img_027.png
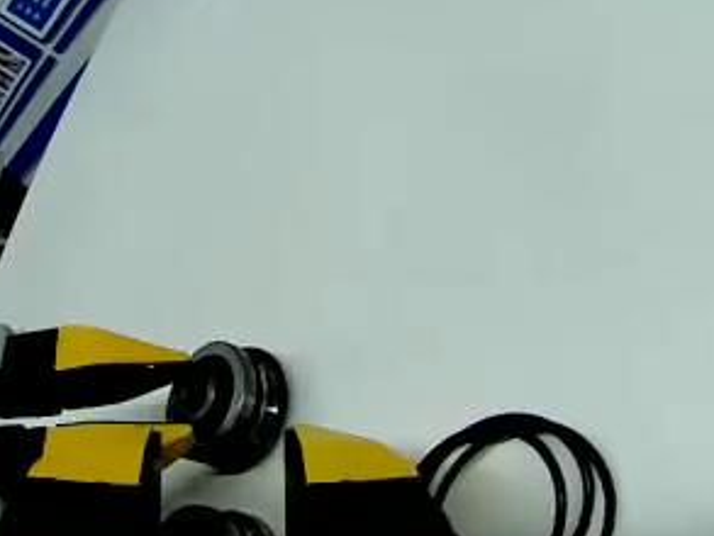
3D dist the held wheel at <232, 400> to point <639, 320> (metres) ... 0.11
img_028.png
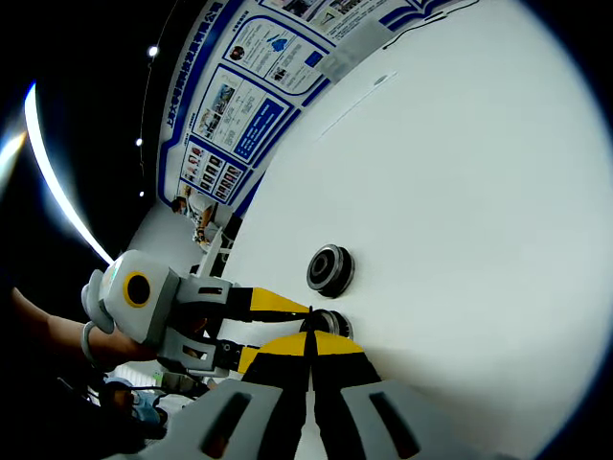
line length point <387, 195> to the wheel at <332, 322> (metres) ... 0.12
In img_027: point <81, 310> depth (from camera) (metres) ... 0.31
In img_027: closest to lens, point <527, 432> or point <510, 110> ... point <527, 432>
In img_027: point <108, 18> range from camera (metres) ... 2.17
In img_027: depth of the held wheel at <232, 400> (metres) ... 0.15
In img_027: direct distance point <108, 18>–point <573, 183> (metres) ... 2.72
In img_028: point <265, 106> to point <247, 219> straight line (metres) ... 1.91
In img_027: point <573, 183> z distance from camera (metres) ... 0.13
